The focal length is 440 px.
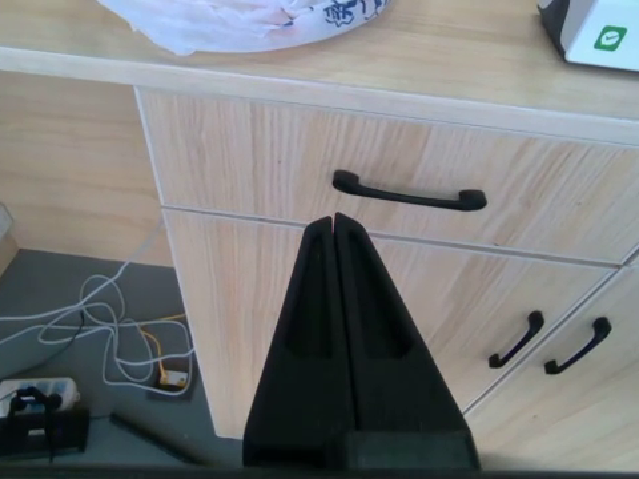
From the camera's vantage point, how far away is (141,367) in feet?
3.672

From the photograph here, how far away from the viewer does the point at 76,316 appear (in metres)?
1.190

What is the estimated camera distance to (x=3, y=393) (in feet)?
3.348

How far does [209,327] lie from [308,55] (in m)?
0.379

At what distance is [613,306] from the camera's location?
0.466 meters

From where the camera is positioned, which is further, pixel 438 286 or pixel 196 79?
pixel 438 286

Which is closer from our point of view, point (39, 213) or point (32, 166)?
point (32, 166)

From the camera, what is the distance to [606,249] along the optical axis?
400mm

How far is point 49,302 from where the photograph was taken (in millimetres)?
1207

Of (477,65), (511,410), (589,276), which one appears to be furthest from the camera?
(511,410)

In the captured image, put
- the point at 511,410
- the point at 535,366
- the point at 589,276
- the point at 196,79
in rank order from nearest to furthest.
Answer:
the point at 196,79, the point at 589,276, the point at 535,366, the point at 511,410

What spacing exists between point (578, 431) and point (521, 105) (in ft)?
2.221

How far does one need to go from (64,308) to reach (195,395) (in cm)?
46.2

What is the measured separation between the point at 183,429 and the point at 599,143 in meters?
1.038

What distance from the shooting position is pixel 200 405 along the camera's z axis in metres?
1.078

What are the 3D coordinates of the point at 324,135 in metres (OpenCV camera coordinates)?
(0.004, -0.077, 0.327)

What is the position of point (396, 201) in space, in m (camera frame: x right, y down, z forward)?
(0.065, -0.031, 0.375)

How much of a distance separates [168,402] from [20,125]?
2.407 feet

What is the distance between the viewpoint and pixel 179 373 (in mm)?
1120

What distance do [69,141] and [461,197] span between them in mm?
950

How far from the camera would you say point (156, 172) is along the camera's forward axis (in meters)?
0.374

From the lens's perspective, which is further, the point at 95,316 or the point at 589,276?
the point at 95,316

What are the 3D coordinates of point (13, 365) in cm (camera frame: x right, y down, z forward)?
(-78.3, 32.4, 109.4)
